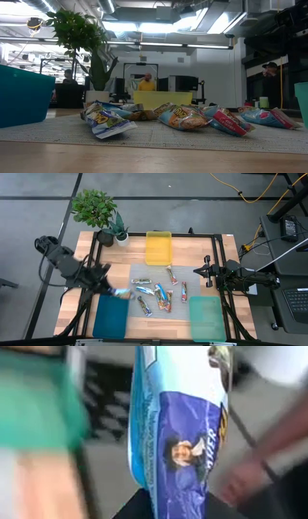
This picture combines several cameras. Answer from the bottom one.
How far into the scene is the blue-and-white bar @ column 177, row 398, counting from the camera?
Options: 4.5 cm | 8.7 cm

8.7 cm

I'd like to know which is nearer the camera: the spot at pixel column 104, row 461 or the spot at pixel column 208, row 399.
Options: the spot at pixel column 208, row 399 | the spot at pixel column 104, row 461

the spot at pixel column 208, row 399

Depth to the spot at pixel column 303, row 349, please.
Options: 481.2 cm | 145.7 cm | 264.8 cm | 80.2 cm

264.8 cm

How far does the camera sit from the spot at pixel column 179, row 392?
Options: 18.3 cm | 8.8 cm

8.8 cm

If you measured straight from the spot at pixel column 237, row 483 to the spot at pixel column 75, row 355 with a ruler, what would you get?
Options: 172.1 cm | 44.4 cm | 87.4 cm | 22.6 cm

44.4 cm

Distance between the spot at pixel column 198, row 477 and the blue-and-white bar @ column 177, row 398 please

1.9 cm.

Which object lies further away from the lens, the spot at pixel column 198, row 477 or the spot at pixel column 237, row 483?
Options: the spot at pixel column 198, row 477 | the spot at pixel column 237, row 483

the spot at pixel column 237, row 483

